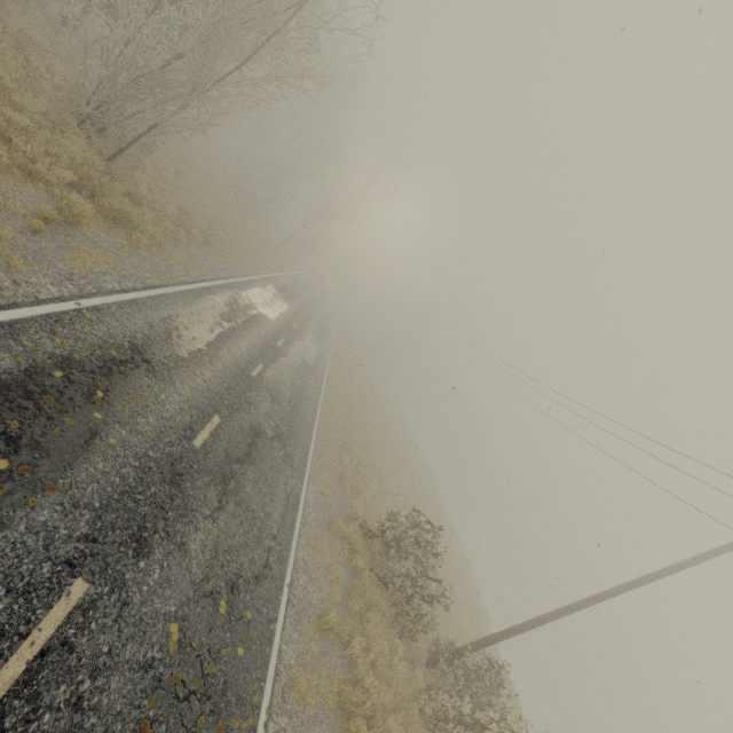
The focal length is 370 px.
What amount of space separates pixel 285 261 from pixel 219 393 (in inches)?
1173

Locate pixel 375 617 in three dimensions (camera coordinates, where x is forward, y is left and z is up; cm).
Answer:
(1064, -25, -730)

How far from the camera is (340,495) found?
1446cm

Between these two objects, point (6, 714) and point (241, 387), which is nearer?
point (6, 714)

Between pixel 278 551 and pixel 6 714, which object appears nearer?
pixel 6 714

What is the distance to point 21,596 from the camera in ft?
12.8

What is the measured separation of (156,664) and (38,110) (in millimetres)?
13115

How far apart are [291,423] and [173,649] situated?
8.69m

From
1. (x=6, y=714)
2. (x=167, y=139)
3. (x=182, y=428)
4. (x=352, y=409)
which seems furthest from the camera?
(x=352, y=409)

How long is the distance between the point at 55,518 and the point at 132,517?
1.08 meters

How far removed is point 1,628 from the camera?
3.64m

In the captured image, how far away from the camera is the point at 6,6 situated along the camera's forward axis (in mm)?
11906

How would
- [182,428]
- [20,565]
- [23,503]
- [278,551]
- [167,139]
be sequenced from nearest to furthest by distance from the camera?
1. [20,565]
2. [23,503]
3. [182,428]
4. [278,551]
5. [167,139]

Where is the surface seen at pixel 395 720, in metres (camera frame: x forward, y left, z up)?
(8.54, -0.68, -8.26)

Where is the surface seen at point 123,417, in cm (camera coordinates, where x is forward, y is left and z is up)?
(656, 436, -91)

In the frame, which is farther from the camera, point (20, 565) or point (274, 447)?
point (274, 447)

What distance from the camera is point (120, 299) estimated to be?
8695mm

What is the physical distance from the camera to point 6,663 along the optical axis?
353 centimetres

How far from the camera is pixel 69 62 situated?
1369 cm

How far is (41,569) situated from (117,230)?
945 centimetres

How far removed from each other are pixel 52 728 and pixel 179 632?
1.74 metres

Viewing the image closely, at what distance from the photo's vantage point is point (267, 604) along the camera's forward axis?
23.7 ft
